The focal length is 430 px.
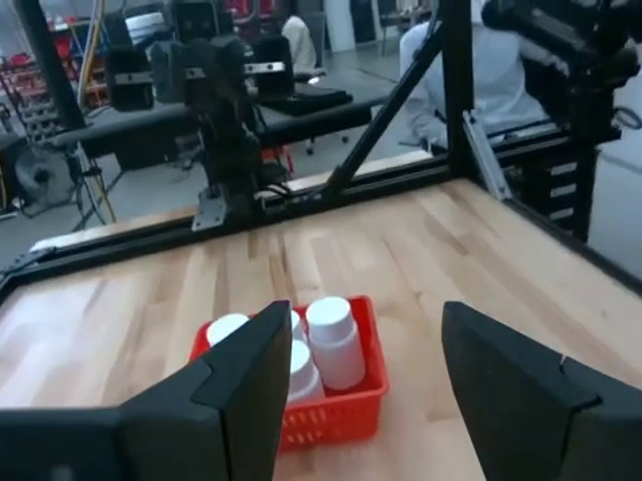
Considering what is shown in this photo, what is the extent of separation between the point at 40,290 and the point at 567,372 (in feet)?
2.550

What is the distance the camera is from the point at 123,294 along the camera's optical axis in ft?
2.081

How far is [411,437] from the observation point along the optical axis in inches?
13.62

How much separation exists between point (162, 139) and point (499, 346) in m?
1.093

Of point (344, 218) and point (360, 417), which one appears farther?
point (344, 218)

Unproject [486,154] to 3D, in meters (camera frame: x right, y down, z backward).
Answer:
(0.270, -0.141, -0.703)

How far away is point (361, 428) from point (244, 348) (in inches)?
11.07

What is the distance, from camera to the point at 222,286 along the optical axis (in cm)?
60.8

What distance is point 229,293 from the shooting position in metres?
0.589

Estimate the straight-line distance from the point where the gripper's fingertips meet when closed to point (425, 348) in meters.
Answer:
0.357

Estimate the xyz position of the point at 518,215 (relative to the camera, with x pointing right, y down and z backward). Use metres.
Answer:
(0.310, -0.039, -0.672)

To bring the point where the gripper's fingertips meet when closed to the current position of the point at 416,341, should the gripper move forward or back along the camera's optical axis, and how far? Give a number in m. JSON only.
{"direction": "forward", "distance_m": 0.342}

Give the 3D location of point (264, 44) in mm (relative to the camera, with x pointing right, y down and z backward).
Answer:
(-66, -229, -507)

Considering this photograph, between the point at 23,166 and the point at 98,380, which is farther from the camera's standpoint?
the point at 23,166

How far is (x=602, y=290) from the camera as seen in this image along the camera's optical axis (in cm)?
48.0

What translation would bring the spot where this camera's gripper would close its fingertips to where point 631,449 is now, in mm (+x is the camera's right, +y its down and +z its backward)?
(23, 3, 62)

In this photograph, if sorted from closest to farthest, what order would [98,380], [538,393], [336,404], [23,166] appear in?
[538,393], [336,404], [98,380], [23,166]

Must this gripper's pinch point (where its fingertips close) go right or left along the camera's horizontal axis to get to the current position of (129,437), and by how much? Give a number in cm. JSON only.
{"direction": "left", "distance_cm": 2.8}

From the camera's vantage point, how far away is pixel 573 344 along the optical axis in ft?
1.354

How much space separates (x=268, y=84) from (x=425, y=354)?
35.0 centimetres

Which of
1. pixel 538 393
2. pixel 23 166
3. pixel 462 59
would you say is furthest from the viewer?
pixel 23 166

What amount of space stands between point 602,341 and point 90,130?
1.055 m

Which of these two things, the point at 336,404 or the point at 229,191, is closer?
the point at 336,404

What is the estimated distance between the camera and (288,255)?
0.659m

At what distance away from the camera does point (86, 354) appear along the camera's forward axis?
0.517 m

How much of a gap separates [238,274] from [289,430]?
33.9cm

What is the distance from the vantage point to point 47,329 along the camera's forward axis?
577 millimetres
